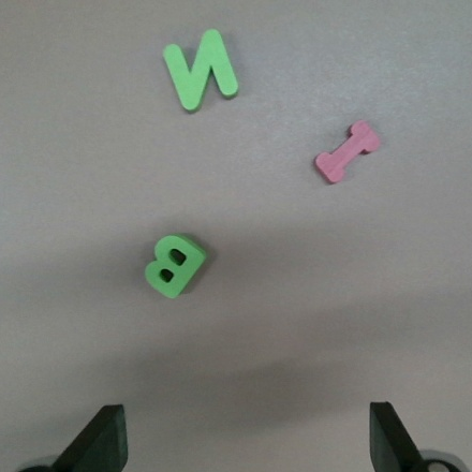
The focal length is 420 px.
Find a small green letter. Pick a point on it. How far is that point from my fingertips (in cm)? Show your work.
Where the fingertips would meet: pixel (248, 410), depth ≈ 16.4 cm
Small green letter: pixel (212, 56), depth ≈ 20.0 cm
Forward = object depth − fingertip depth = 20.0 − 16.4 = 3.6 cm
Right of the fingertips ≈ -2.0 cm
Down from the fingertips ≈ -15.8 cm
Distance = √(forward² + right² + down²) = √(3.6² + (-2.0)² + (-15.8)²) = 16.3 cm
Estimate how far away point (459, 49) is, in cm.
20.7
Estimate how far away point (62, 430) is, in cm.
24.3
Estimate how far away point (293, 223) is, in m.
0.223
